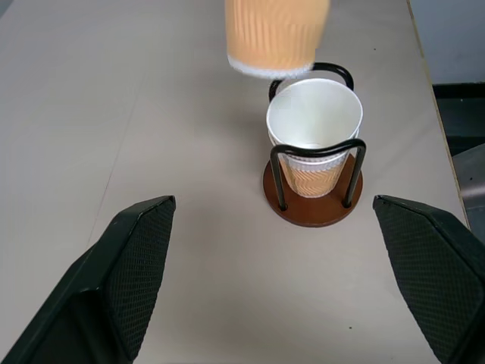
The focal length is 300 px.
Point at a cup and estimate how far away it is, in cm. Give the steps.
Pixel: (273, 36)
Edge pixels: (226, 39), (319, 39)
Size in pixels = 319 - 226 = 93 px
Actual size: about 5.5 cm
Distance from the camera = focal length * actual size / size in pixels = 300 * 5.5 / 93 = 17.7 cm
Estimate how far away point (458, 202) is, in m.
0.292
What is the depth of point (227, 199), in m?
0.333
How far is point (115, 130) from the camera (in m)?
0.410
